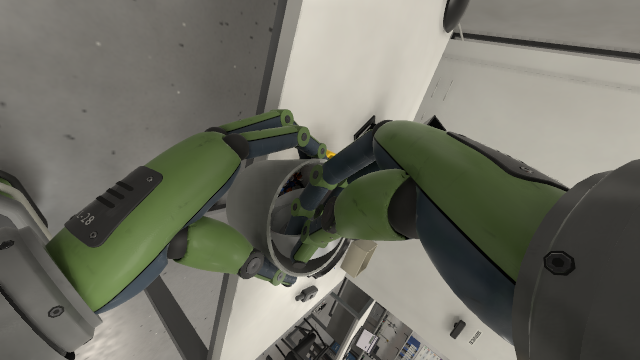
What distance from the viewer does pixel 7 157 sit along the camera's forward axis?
0.63 meters

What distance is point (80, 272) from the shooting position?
0.305ft

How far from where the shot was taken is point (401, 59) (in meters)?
0.51

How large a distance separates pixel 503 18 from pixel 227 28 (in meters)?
2.78

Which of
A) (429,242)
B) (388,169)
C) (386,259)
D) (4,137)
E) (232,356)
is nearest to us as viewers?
(429,242)

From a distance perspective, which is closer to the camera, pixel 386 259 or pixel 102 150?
pixel 102 150

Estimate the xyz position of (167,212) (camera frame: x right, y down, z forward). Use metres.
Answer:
(-0.071, 0.015, 0.108)

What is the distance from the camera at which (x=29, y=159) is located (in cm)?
66.3

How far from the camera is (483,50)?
2.400 feet

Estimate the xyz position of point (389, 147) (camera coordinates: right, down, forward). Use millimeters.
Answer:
(30, -14, 99)

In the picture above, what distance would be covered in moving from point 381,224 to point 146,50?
99.3 centimetres

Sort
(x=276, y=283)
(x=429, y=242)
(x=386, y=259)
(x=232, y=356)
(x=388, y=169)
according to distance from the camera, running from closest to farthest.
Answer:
1. (x=429, y=242)
2. (x=388, y=169)
3. (x=276, y=283)
4. (x=232, y=356)
5. (x=386, y=259)

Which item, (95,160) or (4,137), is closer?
(4,137)

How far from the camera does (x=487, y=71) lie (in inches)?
28.62

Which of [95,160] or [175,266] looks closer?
[95,160]

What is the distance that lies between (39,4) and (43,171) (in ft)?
1.48

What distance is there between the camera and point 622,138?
585mm

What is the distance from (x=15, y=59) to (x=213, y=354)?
33.85 inches

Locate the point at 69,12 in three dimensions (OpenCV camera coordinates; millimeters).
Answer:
(-655, -438, 603)

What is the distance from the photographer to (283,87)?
0.968 ft

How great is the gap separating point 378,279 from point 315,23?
102.1cm

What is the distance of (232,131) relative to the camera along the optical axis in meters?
0.15

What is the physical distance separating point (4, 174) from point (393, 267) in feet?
4.06
